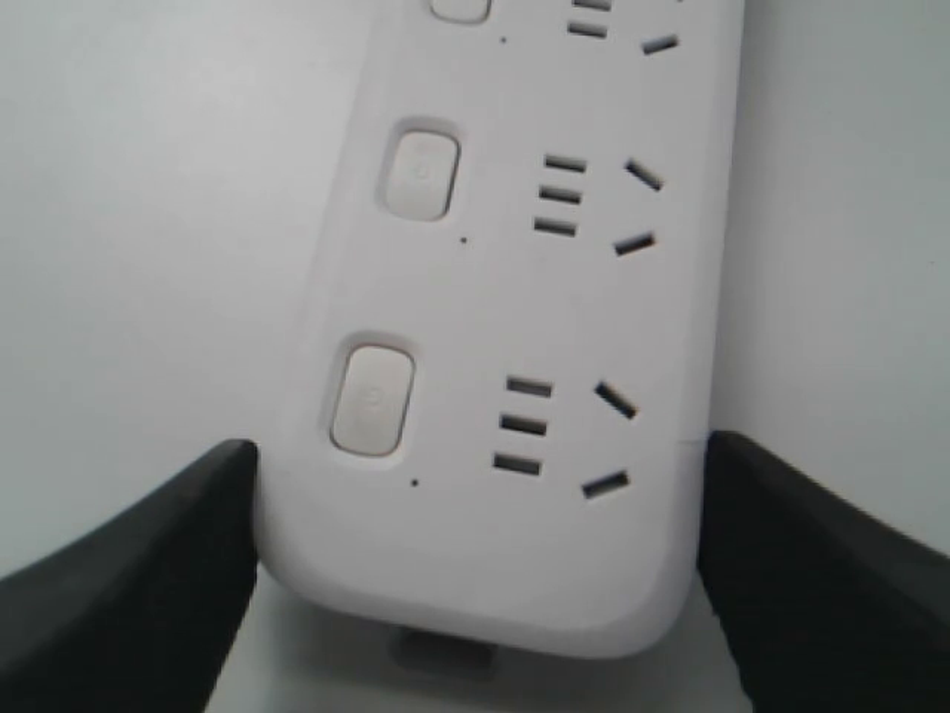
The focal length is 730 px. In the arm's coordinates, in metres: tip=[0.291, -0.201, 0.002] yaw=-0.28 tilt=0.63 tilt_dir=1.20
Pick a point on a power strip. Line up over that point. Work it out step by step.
Power strip: pixel (483, 459)
Going straight down, the gripper lands at: (482, 518)
Offset right in the picture ≈ 0.000 m
Offset up in the picture ≈ 0.008 m
Picture right, in the arm's axes = (cos(yaw), sin(yaw)) = (cos(-0.28), sin(-0.28)) = (0.961, -0.276)
Picture up, in the arm's axes = (-sin(yaw), cos(yaw)) = (0.276, 0.961)
Move = offset right × picture right + offset up × picture up = 0.000 × (0.961, -0.276) + 0.008 × (0.276, 0.961) = (0.002, 0.008) m
Target = tip + move = (0.291, -0.201) + (0.002, 0.008) = (0.293, -0.193) m
Distance to move = √(0.002² + 0.008²) = 0.008 m
Lined up to begin with (within 0.02 m)? 0.008 < 0.02, so yes
